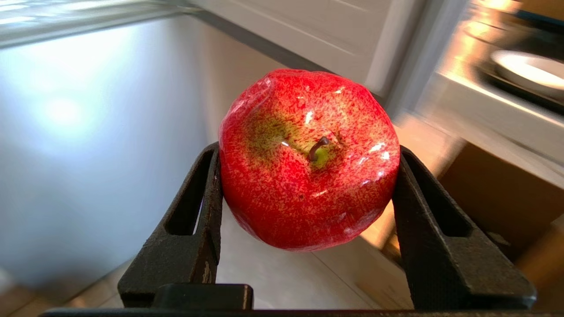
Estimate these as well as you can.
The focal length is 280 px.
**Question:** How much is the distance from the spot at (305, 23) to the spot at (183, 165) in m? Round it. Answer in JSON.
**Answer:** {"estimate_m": 0.68}

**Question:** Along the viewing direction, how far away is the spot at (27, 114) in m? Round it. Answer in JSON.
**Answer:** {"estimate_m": 0.55}

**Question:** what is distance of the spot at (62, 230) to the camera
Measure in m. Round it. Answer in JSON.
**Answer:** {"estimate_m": 0.75}

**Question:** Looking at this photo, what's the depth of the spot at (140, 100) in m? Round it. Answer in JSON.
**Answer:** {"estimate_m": 0.71}

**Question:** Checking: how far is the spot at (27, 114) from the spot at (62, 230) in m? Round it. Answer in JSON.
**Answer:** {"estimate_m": 0.35}

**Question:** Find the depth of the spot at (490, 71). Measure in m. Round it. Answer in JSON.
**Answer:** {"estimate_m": 0.41}

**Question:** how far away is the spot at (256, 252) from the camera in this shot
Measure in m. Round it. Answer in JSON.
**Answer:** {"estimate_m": 1.08}

